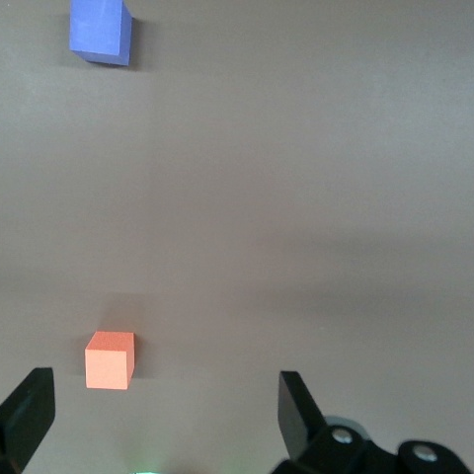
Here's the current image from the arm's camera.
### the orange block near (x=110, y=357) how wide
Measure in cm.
7.1 cm.

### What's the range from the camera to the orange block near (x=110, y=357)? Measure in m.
0.554 m.

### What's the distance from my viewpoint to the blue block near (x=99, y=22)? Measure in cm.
44.1 cm.

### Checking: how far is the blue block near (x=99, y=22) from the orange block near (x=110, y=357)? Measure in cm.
44.0 cm.

